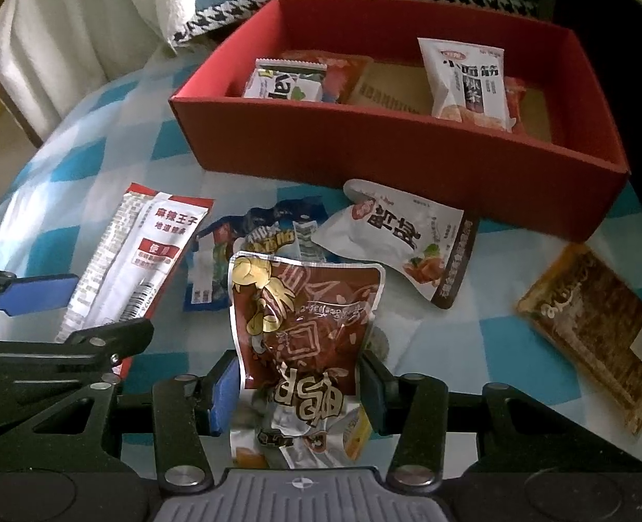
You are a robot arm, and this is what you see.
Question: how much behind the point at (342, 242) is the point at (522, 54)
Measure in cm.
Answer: 5.6

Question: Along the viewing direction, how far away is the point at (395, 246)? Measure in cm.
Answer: 21.8

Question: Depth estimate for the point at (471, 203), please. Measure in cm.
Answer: 22.8

